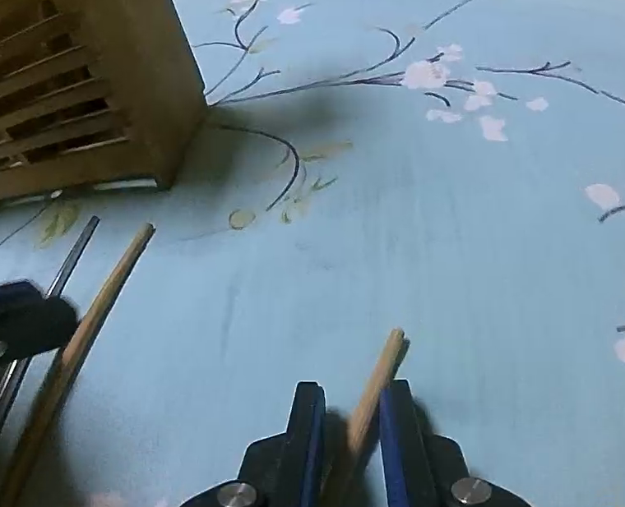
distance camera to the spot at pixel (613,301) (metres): 0.123
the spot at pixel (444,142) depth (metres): 0.181
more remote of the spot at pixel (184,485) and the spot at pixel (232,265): spot at pixel (232,265)
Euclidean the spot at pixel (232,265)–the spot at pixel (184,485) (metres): 0.075
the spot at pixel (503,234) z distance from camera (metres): 0.148
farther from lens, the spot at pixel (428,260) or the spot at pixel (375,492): spot at pixel (428,260)
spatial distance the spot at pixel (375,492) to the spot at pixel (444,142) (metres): 0.125
